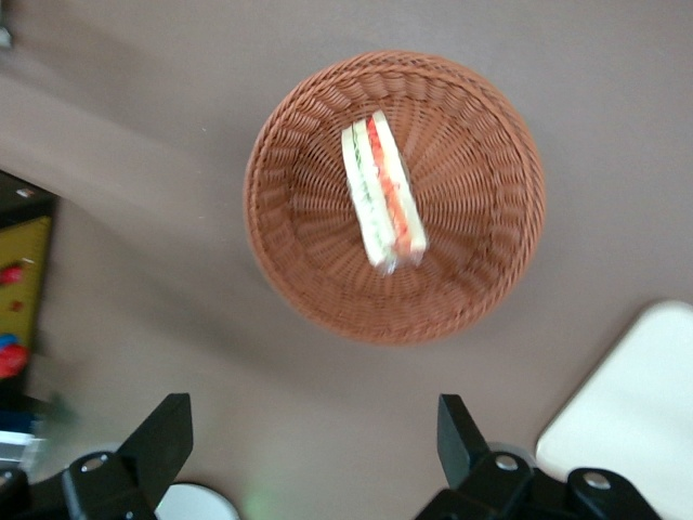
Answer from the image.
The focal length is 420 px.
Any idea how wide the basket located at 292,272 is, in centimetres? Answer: 28.9 cm.
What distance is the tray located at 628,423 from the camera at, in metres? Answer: 0.530 m.
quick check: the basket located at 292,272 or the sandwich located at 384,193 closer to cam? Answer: The sandwich.
